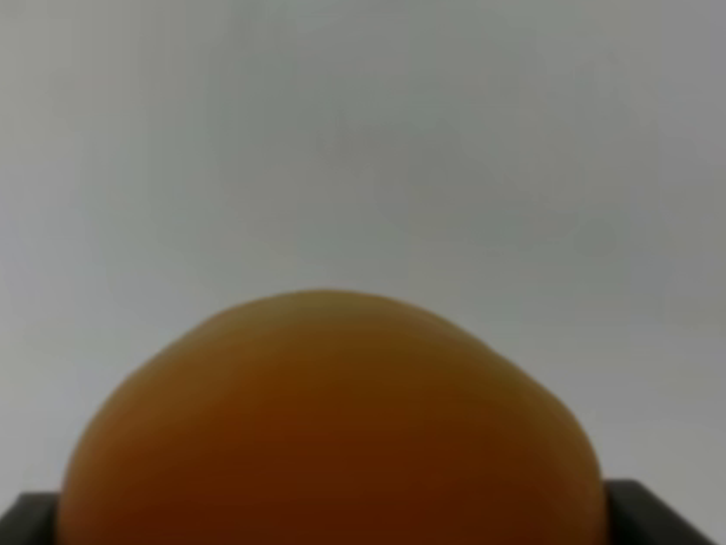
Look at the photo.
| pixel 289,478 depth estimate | 0.10 m. |
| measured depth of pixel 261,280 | 0.23 m. |
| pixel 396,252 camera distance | 0.24 m. |
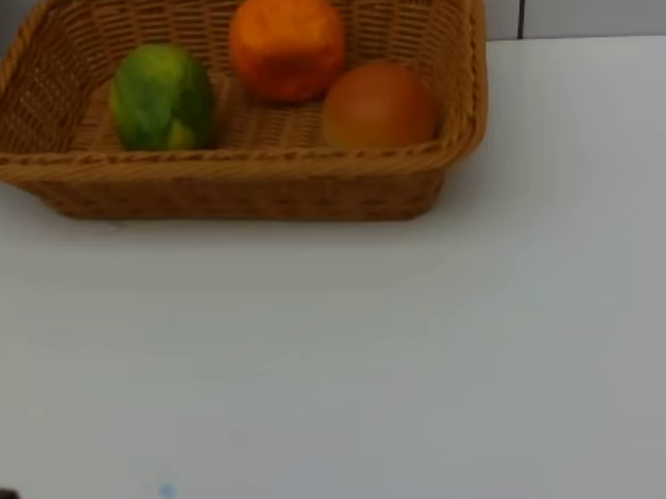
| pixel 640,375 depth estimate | 0.46 m. |
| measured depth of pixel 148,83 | 0.54 m. |
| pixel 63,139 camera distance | 0.60 m. |
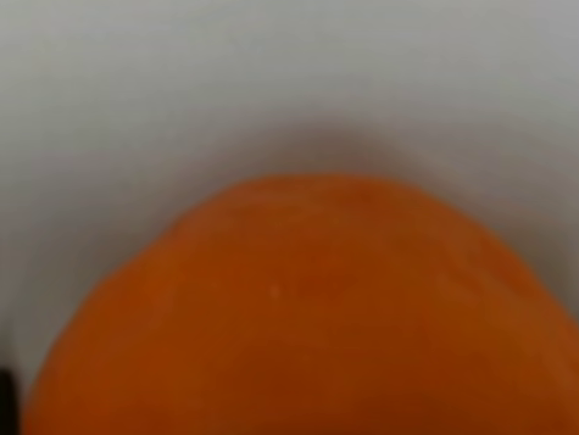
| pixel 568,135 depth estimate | 0.12 m. |
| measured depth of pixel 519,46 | 0.12 m. |
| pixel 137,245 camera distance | 0.12 m. |
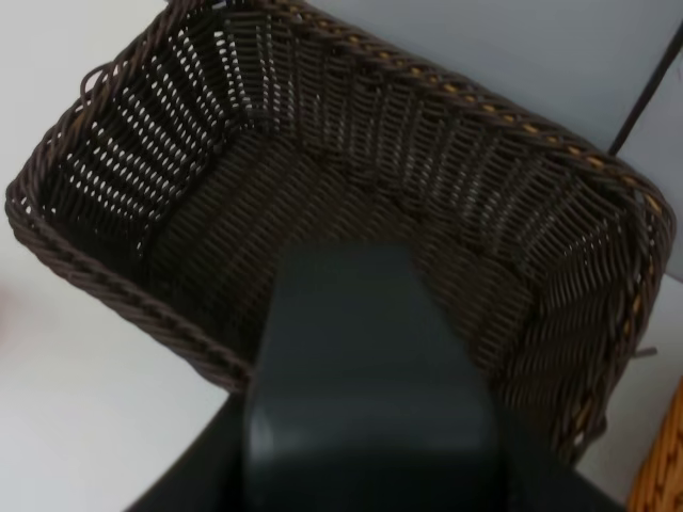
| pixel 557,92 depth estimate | 0.37 m. |
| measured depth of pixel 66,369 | 0.40 m. |
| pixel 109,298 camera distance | 0.31 m. |
